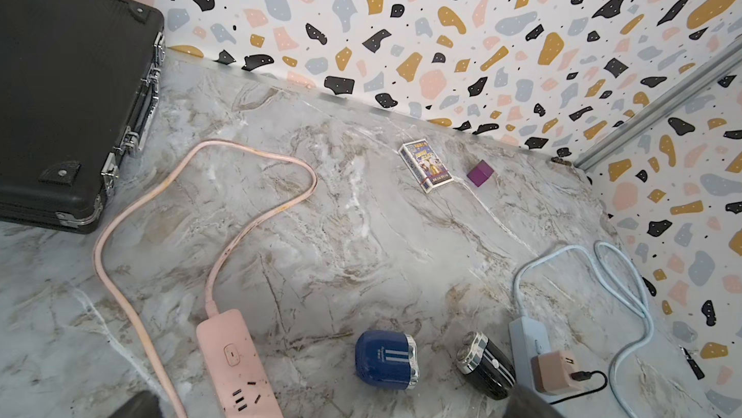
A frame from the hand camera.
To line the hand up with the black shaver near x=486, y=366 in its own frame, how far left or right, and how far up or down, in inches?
It's 7.2 in to the right and 10.0 in down.
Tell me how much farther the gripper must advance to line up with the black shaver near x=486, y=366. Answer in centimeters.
Close to 22.5 cm.
